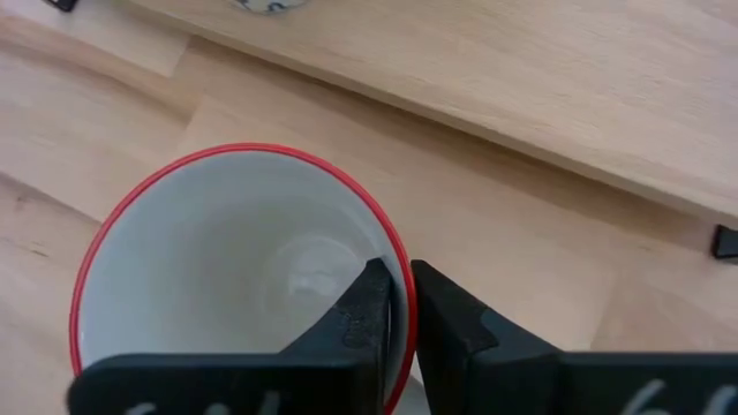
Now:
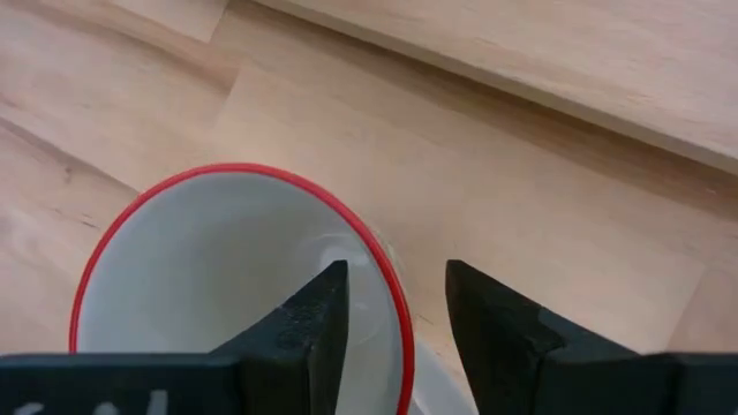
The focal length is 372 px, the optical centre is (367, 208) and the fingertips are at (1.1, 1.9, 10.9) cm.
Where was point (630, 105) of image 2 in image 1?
[540, 133]
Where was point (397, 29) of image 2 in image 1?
[340, 67]
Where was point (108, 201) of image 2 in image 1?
[63, 229]
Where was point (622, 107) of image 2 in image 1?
[533, 135]
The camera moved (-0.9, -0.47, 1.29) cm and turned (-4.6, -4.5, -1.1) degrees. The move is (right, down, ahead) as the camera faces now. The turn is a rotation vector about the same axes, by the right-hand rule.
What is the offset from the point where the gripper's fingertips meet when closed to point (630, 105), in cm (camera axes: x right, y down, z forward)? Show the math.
Match in image 1: (540, 133)
Lens distortion: small
With the camera's turn undone = (540, 133) rotated by (4.6, 4.5, 1.1) degrees = (583, 101)
Disparity in x = 583 - 630 = -47 px
Pixels from centre = 583 - 367 = 216 px
Depth = (focal length * move right - pixels from centre * move ahead) / disparity = (372 * (-0.9) - 216 * 1.29) / (-47) = (-334.8 - 278.64) / (-47) = -613.44 / (-47) = 13.1 cm
Right of the camera: about 9.4 cm
Down from the camera: about -3.7 cm
From the fingertips = (right, down, depth) - fingertips = (9.4, -3.7, 13.1) - (1.1, 1.9, 10.9) = (8.3, -5.6, 2.2) cm
Between the fingers? no
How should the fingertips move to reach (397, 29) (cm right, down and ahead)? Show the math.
Match in image 1: (340, 67)
Lens distortion: small
With the camera's turn undone = (340, 67) rotated by (4.6, 4.5, 1.1) degrees = (372, 32)
Disparity in x = 372 - 397 = -25 px
Pixels from centre = 372 - 367 = 5 px
Depth = (focal length * move right - pixels from centre * move ahead) / disparity = (372 * (-0.9) - 5 * 1.29) / (-25) = (-334.8 - 6.45) / (-25) = -341.25 / (-25) = 13.7 cm
Right of the camera = (x - centre x) * depth / focal length = (397 - 367) * 13.7 / 372 = 1.1 cm
Down from the camera = (y - centre y) * depth / focal length = (29 - 208) * 13.7 / 372 = -6.6 cm
From the fingertips = (right, down, depth) - fingertips = (1.1, -6.6, 13.7) - (1.1, 1.9, 10.9) = (0.0, -8.5, 2.8) cm
Between the fingers? no
